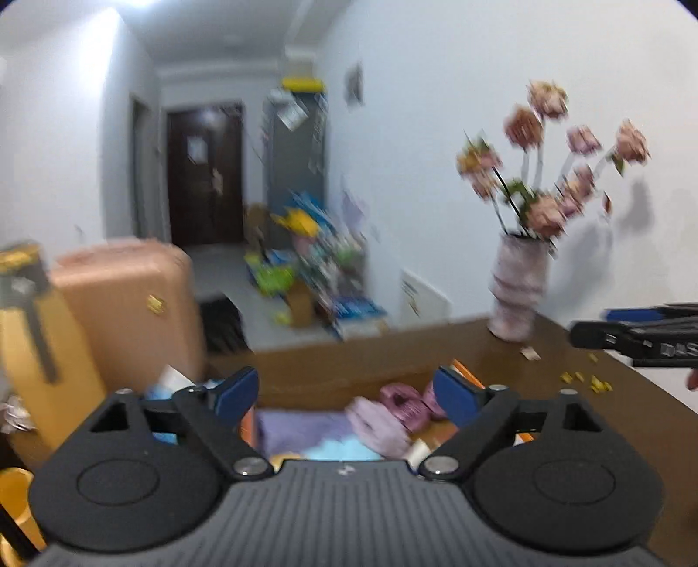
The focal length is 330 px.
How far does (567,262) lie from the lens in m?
0.721

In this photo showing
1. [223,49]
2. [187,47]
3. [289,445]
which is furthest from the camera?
[223,49]

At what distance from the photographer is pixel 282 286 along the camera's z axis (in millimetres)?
2692

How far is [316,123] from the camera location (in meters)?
2.673

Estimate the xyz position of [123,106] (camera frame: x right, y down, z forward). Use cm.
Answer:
(-207.1, -170.8, 212.1)

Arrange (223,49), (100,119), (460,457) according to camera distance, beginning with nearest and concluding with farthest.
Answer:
1. (460,457)
2. (100,119)
3. (223,49)

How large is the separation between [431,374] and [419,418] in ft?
0.254

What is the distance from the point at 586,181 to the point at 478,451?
2.076 feet

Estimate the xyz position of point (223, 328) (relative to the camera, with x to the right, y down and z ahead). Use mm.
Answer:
(-456, 137, 1139)

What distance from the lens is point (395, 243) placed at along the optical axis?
5.642ft

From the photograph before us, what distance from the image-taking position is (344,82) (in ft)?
7.002

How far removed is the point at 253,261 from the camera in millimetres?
3197

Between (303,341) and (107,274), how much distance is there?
5.789ft

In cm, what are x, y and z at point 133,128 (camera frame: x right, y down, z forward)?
(-230.1, -175.2, 262.9)

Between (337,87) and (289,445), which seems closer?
(289,445)

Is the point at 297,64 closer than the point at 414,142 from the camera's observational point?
No

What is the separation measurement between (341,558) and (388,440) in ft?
1.161

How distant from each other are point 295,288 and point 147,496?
2347mm

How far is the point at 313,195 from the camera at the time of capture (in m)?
2.905

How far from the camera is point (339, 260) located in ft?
6.827

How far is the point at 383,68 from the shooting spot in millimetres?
1547

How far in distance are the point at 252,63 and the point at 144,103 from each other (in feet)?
4.988

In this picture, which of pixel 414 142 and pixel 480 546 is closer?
pixel 480 546
